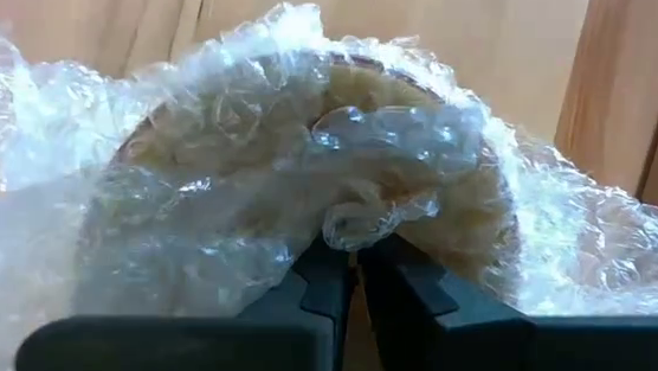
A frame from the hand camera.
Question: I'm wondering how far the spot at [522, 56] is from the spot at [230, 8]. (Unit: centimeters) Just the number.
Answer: 12.1

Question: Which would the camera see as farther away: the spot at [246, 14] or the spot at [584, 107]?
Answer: spot at [584, 107]

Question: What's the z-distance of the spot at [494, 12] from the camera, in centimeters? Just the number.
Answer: 15.6

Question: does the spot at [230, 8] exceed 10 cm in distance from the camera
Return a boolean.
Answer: true

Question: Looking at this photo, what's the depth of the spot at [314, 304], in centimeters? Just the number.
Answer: 6.1

